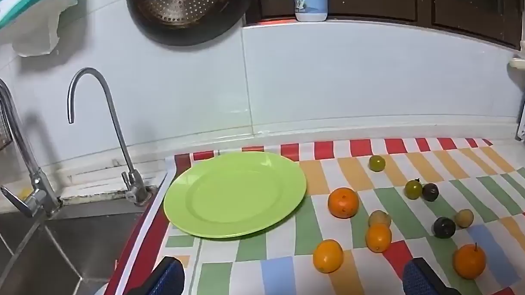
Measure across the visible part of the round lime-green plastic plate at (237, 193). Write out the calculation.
True size ≈ 21.6 cm
Opposite edges: (164, 212), (305, 177)
Size in the image = √((305 - 164)² + (212 - 177)²) = 145 px
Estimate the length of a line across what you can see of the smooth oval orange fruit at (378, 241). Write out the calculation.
True size ≈ 3.4 cm
Opposite edges: (378, 223), (378, 253)
Size in the image = 253 - 223 = 30 px
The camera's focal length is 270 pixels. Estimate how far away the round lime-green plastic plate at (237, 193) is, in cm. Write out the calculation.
Depth = focal length × true size / size in the image = 270 × 21.6 / 145 = 40.2 cm
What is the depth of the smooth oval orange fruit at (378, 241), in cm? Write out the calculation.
Depth = focal length × true size / size in the image = 270 × 3.4 / 30 = 30.6 cm
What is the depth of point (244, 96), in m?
0.454
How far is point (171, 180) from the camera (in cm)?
45.8
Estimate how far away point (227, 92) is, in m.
0.445
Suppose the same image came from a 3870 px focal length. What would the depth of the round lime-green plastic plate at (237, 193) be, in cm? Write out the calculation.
Depth = focal length × true size / size in the image = 3870 × 21.6 / 145 = 576.5 cm
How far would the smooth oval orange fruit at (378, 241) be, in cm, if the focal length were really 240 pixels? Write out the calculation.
Depth = focal length × true size / size in the image = 240 × 3.4 / 30 = 27.2 cm
